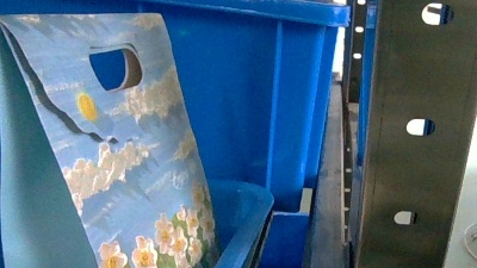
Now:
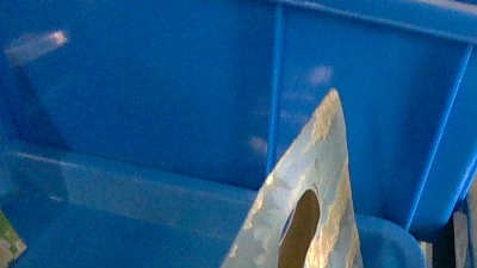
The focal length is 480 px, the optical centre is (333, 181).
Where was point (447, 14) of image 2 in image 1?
[257, 1]
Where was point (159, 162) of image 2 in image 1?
hidden
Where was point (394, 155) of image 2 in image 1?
[243, 123]
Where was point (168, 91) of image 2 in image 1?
hidden
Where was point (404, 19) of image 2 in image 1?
[228, 6]
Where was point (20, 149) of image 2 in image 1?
out of view
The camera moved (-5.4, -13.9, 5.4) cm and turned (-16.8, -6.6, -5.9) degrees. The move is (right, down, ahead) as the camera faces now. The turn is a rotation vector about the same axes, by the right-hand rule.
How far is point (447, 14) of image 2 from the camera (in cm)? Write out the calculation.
Same point in image 1: (257, 1)
Lens distortion: small
With the camera's turn undone = (257, 1) rotated by (16.8, 6.6, 5.9) degrees = (335, -188)
Parallax in y = -188 − 14 = -202 px
Pixels from centre = -188 − 181 = -369 px
Depth = (focal length × move down − pixels from centre × move ahead) / parallax = (480 × (-13.9) − (-369) × 5.4) / (-202) = (-6672 − (-1992.6)) / (-202) = -4679.4 / (-202) = 23.2 cm
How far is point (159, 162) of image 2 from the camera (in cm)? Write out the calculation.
Same point in image 1: hidden, so can't triangulate
Depth ≈ 33.1 cm
